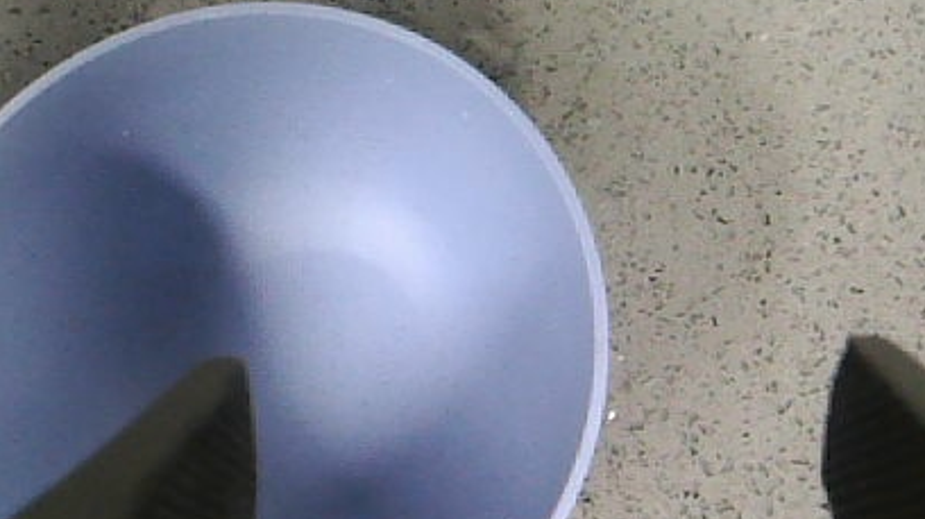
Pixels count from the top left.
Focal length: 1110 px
Prompt: How far laterally do the gripper fingers have to travel to be aligned with the light blue bowl located at (284, 186)? (Unit: centimetres) Digits only. Use signs: + is right.
Response: -6.6

Prompt: What is the remaining forward travel for the fingers to reach the light blue bowl located at (284, 186)? (Unit: centimetres) Digits only.
Response: 16.2

